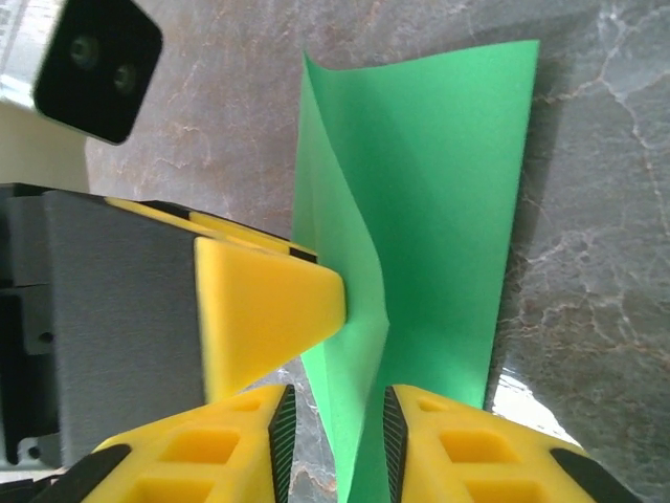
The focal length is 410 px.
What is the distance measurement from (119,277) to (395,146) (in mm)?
78

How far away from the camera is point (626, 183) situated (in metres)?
0.078

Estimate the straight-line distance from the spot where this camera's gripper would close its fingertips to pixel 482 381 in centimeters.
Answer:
3.7

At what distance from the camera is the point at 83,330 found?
8.5 centimetres

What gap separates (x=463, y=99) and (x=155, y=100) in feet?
0.825

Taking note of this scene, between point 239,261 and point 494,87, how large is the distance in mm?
69

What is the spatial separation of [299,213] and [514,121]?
90mm

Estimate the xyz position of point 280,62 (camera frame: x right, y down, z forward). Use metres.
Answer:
(-0.024, -0.074, 0.163)

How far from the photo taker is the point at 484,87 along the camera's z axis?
9.5 cm

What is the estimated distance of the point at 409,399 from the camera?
0.262 feet

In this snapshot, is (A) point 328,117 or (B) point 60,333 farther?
(A) point 328,117

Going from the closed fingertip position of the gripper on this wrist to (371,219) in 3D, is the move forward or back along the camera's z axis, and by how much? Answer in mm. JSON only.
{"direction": "forward", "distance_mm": 35}

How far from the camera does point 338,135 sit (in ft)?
0.445

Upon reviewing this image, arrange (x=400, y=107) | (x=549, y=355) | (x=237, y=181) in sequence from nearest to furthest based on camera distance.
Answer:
(x=549, y=355) < (x=400, y=107) < (x=237, y=181)

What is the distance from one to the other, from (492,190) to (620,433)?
5.7cm

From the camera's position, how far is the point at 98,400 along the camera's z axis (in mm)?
85

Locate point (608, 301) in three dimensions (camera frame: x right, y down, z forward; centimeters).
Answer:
(5.4, 1.1, 8.2)

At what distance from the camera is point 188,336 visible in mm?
84

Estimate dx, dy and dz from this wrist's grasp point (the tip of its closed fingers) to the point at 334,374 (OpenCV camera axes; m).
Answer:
(-0.002, 0.003, 0.029)

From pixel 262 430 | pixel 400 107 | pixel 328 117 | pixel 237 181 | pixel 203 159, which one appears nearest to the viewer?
pixel 262 430

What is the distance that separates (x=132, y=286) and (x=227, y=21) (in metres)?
0.160

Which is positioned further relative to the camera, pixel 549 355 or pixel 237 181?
pixel 237 181

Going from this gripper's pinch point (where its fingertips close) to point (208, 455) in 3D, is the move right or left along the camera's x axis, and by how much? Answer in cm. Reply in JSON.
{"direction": "left", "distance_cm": 2.4}

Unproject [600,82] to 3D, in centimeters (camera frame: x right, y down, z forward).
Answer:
(5.1, -3.3, 8.0)

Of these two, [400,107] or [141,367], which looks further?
[400,107]

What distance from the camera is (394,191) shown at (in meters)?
0.120

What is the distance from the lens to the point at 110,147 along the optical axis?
39.8cm
